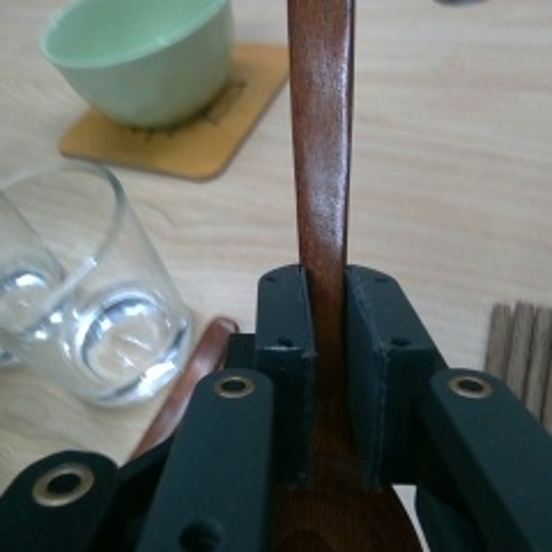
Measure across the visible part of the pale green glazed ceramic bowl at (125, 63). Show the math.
Real size ≈ 10.1 cm
Edges: (54, 64), (228, 64)
Apparent size = 228 − 54 = 174 px
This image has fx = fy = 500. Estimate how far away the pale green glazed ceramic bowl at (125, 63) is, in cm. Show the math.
Depth = focal length × real size ÷ apparent size = 500 × 10.1 ÷ 174 = 29.0 cm
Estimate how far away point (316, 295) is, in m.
0.09
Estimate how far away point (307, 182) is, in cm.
9.3
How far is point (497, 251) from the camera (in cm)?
22.7
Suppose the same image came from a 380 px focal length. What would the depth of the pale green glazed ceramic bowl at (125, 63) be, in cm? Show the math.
Depth = focal length × real size ÷ apparent size = 380 × 10.1 ÷ 174 = 22.1 cm
